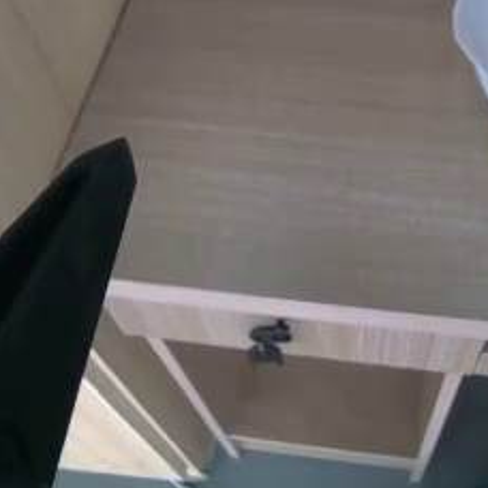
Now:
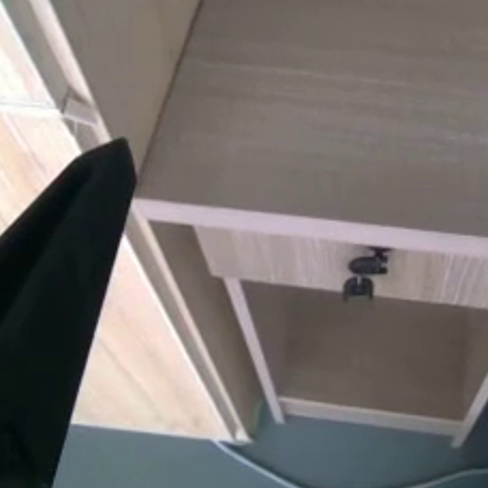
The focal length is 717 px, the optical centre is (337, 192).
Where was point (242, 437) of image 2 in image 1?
[195, 474]
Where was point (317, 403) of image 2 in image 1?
[269, 441]
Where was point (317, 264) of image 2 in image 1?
[226, 329]
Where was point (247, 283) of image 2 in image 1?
[168, 341]
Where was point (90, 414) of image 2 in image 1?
hidden
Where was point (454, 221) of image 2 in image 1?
[354, 292]
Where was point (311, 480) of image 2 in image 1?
out of view
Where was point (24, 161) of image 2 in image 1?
out of view
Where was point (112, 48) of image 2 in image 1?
out of view
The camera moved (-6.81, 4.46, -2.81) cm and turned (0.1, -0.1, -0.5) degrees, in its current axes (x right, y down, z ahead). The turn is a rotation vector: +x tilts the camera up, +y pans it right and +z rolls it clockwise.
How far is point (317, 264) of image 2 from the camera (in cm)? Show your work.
Match in image 1: (226, 329)
Lens distortion: small
Corrected for the turn = (226, 329) rotated by (-0.1, 0.1, 0.5) degrees = (226, 329)
Disparity in x = 226 - 317 = -91 px
Pixels from centre = 226 - 337 = -111 px
Depth = (focal length * move right - pixels from centre * move ahead) / disparity = (717 * (-6.81) - (-111) * (-2.81)) / (-91) = (-4882.77 - 311.91) / (-91) = -5194.68 / (-91) = 57.1 cm
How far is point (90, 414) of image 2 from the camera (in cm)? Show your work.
Match in image 1: hidden, so can't triangulate
Estimated depth: about 96.5 cm
